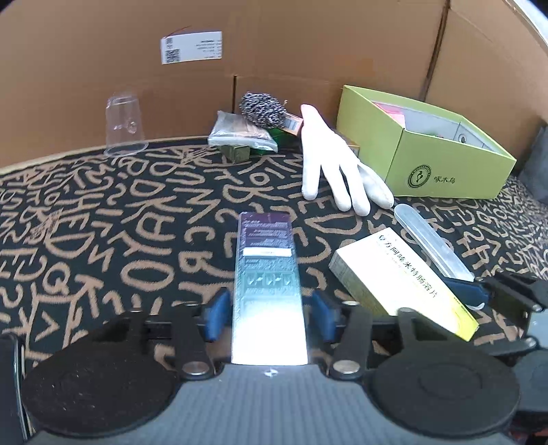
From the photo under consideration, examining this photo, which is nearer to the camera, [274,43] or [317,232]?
[317,232]

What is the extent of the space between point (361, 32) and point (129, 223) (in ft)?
1.270

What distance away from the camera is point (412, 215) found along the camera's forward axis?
24.1 centimetres

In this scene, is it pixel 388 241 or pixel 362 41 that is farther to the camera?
pixel 362 41

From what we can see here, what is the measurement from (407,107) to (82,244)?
47.1cm

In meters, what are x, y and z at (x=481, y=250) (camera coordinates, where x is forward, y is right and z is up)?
(0.226, 0.252, -0.022)

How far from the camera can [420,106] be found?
0.339 metres

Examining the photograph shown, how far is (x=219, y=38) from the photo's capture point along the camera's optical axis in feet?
0.827

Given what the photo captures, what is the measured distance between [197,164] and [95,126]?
19.3cm

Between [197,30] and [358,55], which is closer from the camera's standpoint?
[197,30]

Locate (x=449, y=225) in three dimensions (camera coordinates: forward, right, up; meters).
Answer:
(0.249, 0.213, 0.007)

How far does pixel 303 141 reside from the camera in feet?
0.880

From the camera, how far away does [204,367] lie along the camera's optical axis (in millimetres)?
60

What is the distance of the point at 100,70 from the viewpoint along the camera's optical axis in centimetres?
23.5

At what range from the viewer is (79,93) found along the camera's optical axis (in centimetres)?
24.5

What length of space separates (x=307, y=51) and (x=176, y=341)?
0.362m

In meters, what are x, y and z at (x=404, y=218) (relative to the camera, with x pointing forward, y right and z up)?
(0.237, 0.139, 0.013)

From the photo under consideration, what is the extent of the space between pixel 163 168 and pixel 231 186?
87 mm

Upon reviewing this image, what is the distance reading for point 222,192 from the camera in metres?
0.244

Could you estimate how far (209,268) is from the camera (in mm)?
179

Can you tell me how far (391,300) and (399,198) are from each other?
16.8 centimetres

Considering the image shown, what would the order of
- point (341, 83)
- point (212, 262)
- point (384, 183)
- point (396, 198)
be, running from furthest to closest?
point (341, 83) → point (396, 198) → point (384, 183) → point (212, 262)

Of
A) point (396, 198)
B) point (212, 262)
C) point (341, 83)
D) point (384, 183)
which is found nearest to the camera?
point (212, 262)
